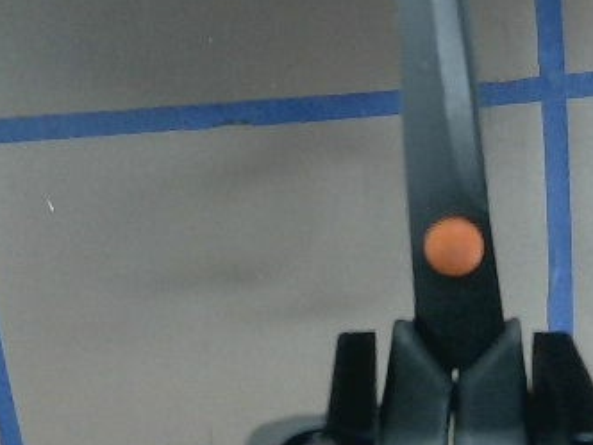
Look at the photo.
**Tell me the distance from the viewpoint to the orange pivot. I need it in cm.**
14.3 cm.

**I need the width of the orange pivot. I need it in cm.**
1.0 cm.

